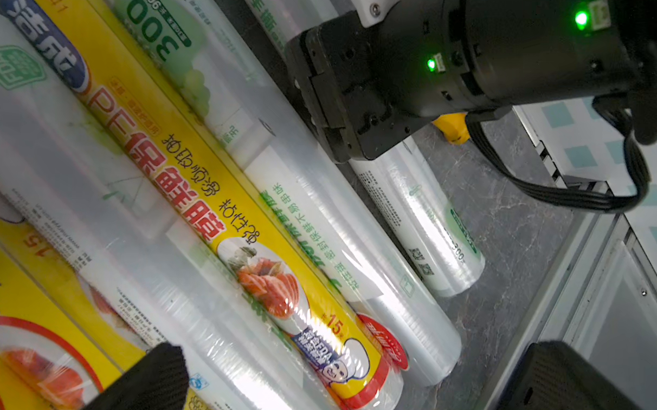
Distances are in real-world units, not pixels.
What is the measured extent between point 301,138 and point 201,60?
6.7 cm

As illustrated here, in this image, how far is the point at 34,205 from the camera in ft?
0.556

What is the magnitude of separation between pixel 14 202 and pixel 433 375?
0.818ft

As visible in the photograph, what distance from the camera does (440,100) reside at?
0.155 m

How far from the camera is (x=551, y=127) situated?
421 mm

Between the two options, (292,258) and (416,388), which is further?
(416,388)

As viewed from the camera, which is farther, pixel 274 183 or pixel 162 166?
pixel 274 183

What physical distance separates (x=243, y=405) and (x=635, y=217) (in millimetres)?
482

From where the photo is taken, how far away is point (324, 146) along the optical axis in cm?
20.2

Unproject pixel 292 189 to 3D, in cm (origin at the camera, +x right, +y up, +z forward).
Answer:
(-2.0, 1.0, 21.6)

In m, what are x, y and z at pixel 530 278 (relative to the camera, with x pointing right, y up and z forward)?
(0.204, -0.067, 0.360)

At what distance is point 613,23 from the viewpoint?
0.298 feet

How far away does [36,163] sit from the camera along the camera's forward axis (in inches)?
6.51

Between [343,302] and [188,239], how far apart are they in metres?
0.100

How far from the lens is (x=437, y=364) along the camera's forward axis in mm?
251

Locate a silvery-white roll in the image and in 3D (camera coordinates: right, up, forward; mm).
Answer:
[427, 216], at (71, -7, 255)

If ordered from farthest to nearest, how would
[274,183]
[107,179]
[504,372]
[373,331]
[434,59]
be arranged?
1. [504,372]
2. [373,331]
3. [274,183]
4. [107,179]
5. [434,59]

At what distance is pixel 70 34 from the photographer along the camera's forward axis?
17.7cm
